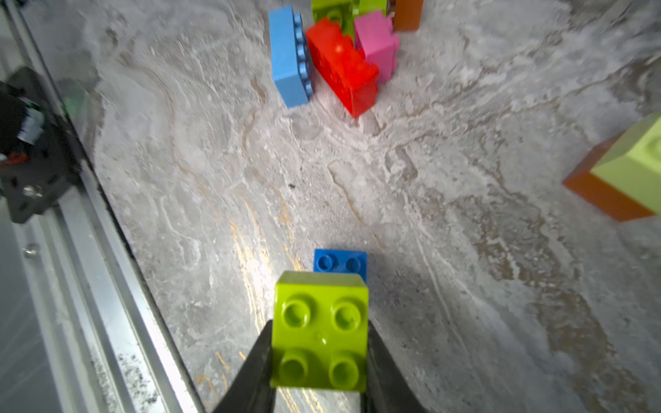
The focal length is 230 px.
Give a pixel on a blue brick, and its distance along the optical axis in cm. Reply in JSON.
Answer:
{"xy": [339, 262], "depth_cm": 13.5}

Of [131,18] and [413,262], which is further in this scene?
[131,18]

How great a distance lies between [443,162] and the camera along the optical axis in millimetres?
155

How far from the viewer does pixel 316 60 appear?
18.4 centimetres

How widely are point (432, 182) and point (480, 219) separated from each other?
1.36 inches

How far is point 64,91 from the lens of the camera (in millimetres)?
270

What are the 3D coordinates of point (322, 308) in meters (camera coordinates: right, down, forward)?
(0.001, 0.034, 0.079)

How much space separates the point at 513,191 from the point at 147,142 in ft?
0.973

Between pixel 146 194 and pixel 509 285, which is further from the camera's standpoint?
pixel 146 194

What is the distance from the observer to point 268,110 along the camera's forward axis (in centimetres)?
19.8

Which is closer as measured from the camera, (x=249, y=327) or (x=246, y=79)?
(x=249, y=327)

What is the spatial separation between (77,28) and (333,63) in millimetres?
373

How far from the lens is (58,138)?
0.775 feet

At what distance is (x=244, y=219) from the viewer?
0.580 ft

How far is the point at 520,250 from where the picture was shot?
0.133m

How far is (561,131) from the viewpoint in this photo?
0.474 feet

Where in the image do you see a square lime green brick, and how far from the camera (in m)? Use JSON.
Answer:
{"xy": [319, 332], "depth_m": 0.078}

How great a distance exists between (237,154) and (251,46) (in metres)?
0.105

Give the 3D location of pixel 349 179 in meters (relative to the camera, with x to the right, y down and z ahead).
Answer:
(0.021, -0.016, 0.167)
